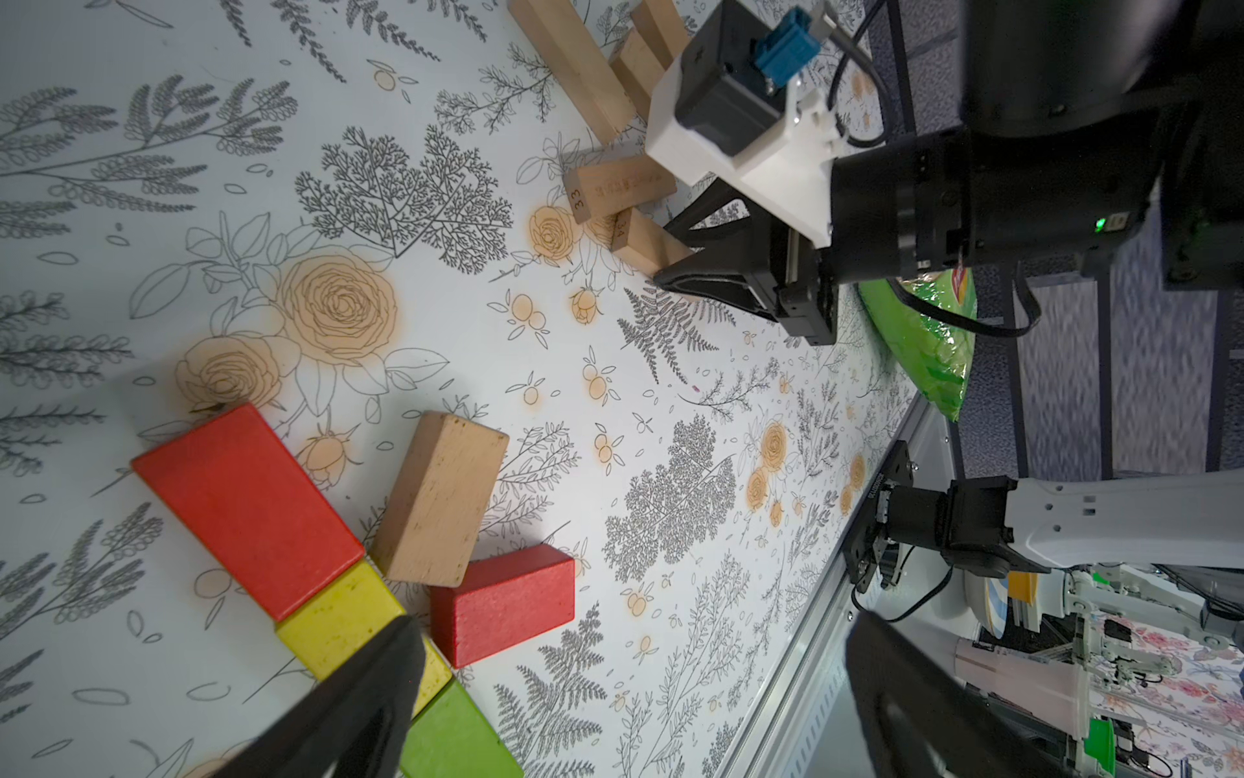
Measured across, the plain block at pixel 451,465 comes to 0.038 m.
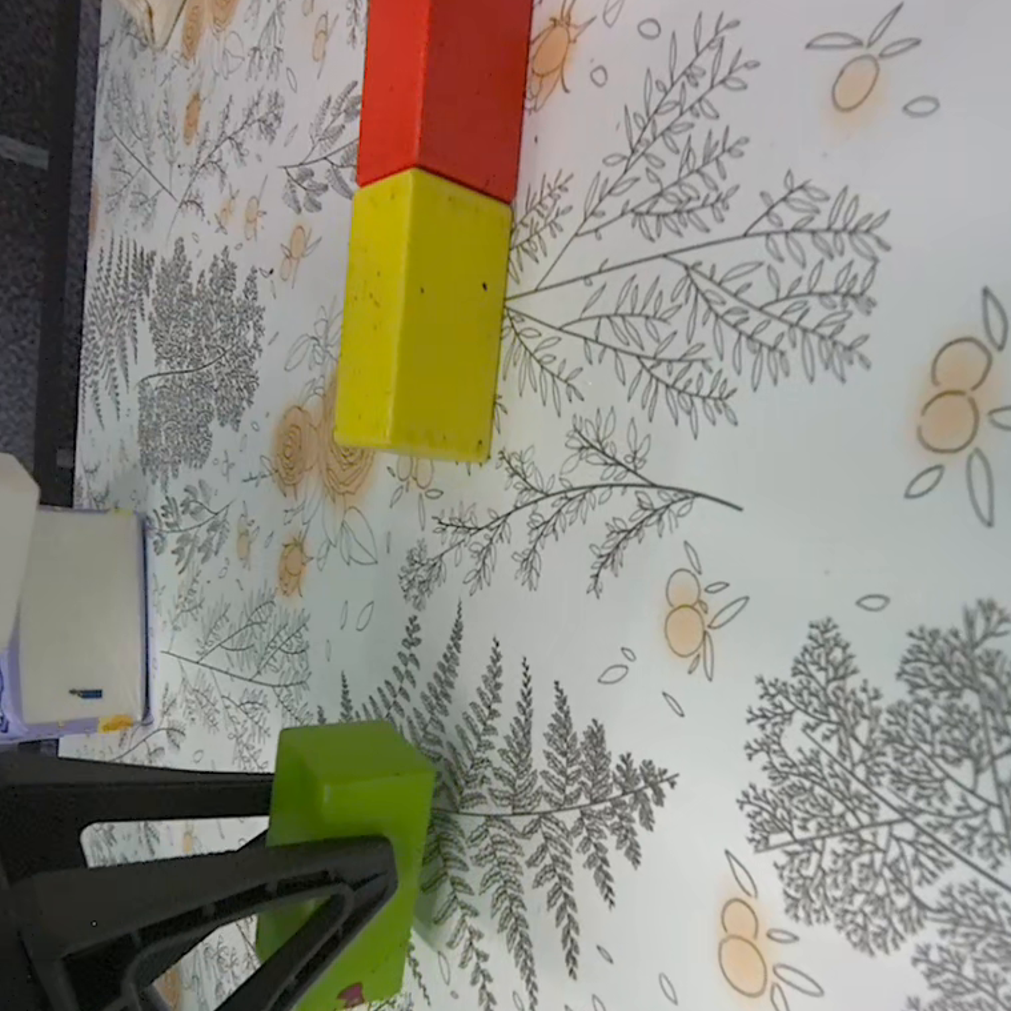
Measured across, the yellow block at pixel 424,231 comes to 0.039 m.
